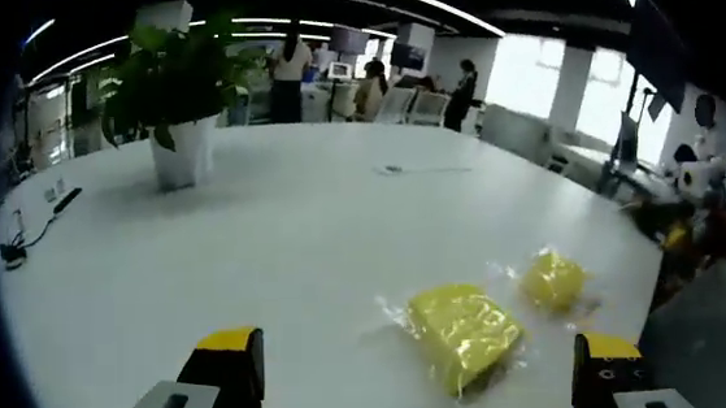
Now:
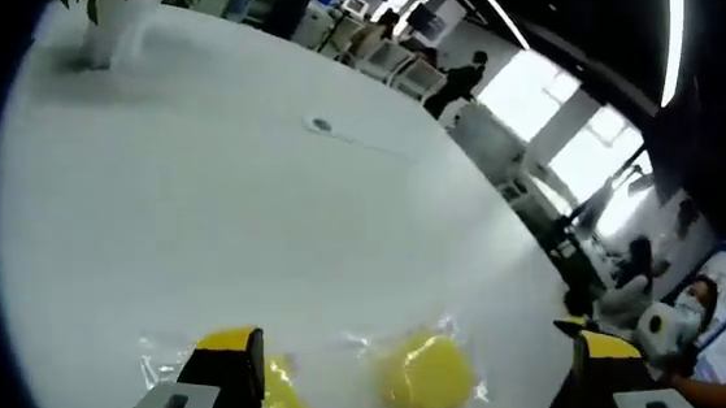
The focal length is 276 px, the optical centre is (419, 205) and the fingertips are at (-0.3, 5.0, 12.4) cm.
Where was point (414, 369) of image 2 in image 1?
[551, 276]
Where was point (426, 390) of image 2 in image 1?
[562, 289]
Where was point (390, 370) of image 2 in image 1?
[529, 285]
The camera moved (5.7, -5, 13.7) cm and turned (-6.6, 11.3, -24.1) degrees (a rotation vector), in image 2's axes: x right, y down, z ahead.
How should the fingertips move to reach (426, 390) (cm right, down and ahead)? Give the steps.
Match in image 1: (562, 289)
Lens distortion: too large to triangulate
Estimated depth: about 18.5 cm
Right of the camera: about 0.6 cm
Down from the camera: about 14.8 cm
Offset = (right, down, depth) - fingertips = (0.6, 14.8, 18.5) - (-0.3, 5.0, 12.4) = (0.9, 9.8, 6.1) cm
Would the fingertips close on that exact spot? no
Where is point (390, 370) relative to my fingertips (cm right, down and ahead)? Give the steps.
Match in image 1: (529, 285)
Lens distortion: too large to triangulate
Estimated depth: about 20.1 cm
Right of the camera: about -2.4 cm
Down from the camera: about 13.9 cm
Offset = (right, down, depth) - fingertips = (-2.4, 13.9, 20.1) - (-0.3, 5.0, 12.4) = (-2.1, 8.9, 7.7) cm
Would the fingertips close on that exact spot? no
